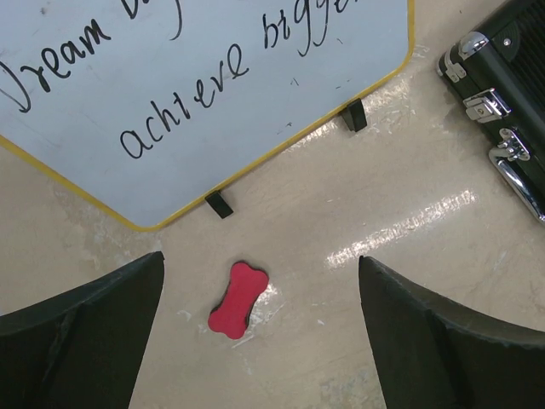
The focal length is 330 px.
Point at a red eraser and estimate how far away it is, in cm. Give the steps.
Position in the image: (238, 299)
Endpoints: (222, 333), (253, 268)
Apparent size = √((253 − 222)² + (333 − 268)²) = 72 px
True size ≈ 7.0 cm
Depth = focal length × true size / apparent size = 330 × 7.0 / 72 = 32.1 cm
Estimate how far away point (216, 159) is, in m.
0.28
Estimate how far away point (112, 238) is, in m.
0.33
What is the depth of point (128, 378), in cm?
11.2
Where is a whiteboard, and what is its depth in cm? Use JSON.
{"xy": [213, 77], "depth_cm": 23.1}
